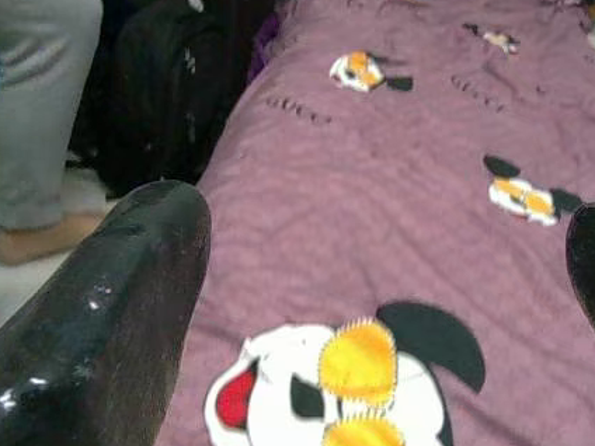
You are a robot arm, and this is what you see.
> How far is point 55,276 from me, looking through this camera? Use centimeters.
7.2 centimeters
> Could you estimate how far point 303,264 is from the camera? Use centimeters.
55.0 centimeters
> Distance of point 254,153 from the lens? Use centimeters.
68.2 centimeters
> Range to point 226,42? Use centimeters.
114.1 centimeters
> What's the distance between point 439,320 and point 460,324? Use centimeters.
2.0 centimeters
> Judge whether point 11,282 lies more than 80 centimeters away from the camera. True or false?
true
